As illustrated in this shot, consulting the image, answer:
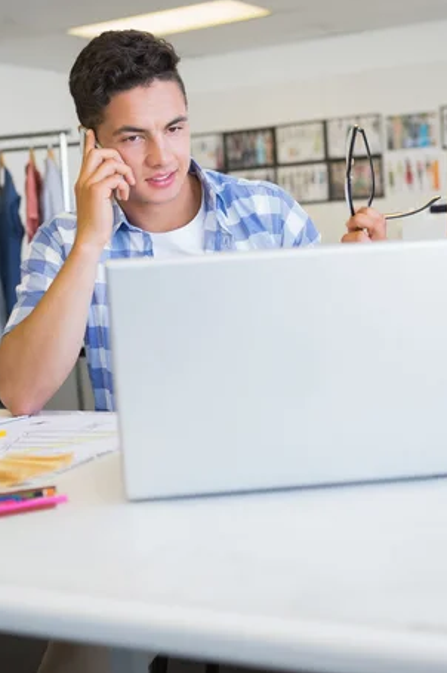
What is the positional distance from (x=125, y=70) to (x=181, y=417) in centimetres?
95

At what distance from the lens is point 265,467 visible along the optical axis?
0.85 meters

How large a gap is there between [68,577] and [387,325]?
33cm

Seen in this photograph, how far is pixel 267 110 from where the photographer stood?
8307 millimetres

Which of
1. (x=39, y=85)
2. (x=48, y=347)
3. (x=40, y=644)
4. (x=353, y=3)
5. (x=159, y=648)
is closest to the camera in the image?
(x=159, y=648)

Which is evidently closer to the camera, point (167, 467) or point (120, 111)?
point (167, 467)

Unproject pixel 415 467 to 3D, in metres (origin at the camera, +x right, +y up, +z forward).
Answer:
(0.17, -0.11, 0.86)

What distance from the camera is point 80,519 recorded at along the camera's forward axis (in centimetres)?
83

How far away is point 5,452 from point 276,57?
742 centimetres

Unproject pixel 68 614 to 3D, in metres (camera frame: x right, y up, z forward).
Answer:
(-0.10, -0.18, 0.63)

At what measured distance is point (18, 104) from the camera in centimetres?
804

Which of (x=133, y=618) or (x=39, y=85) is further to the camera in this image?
(x=39, y=85)

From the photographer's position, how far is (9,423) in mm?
1380

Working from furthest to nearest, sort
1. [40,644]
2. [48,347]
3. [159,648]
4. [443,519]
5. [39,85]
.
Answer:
[39,85]
[40,644]
[48,347]
[443,519]
[159,648]

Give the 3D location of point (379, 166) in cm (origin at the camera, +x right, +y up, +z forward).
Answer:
(123, 133, 776)

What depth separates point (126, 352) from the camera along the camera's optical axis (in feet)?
2.73

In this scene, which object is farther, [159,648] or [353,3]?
[353,3]

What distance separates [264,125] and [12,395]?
714 cm

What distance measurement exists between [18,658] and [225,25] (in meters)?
5.47

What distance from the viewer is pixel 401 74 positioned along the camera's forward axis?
764 centimetres

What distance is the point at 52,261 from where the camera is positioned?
1687 millimetres

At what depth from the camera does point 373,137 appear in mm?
7795

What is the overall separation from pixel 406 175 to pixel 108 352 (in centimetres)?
640
